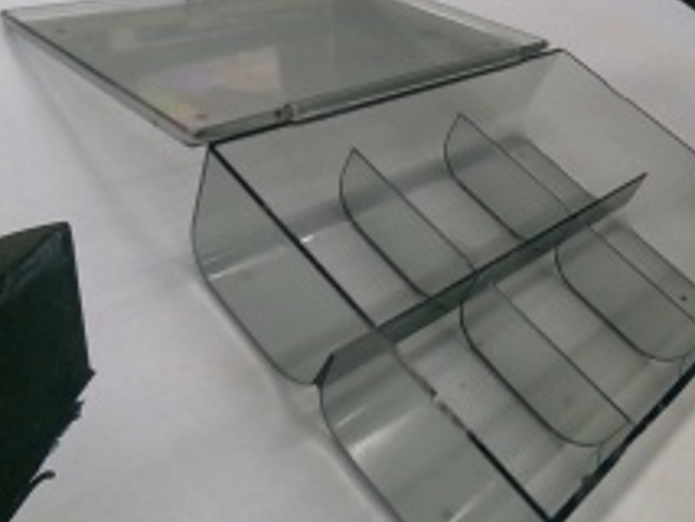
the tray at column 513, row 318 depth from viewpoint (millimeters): 239
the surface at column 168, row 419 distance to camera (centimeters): 18.0
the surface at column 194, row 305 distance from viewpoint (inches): 8.1
